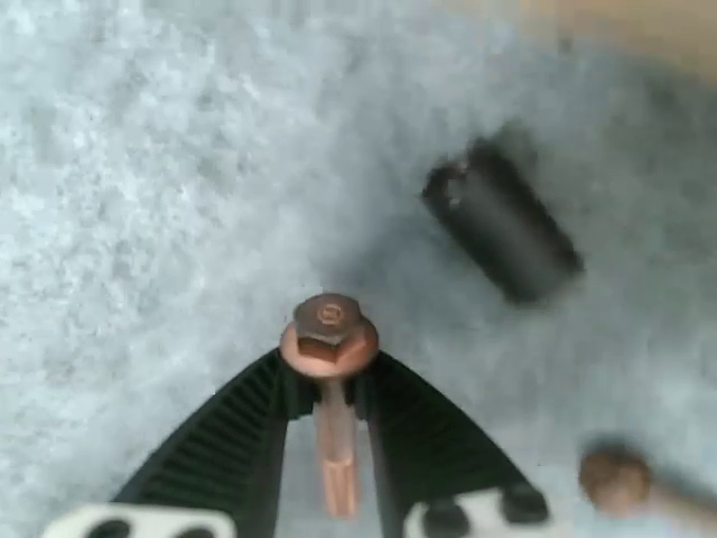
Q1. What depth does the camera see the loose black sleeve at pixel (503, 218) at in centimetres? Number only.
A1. 9.9

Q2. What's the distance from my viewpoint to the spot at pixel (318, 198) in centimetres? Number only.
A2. 11.6

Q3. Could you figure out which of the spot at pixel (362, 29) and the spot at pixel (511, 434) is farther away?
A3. spot at pixel (511, 434)

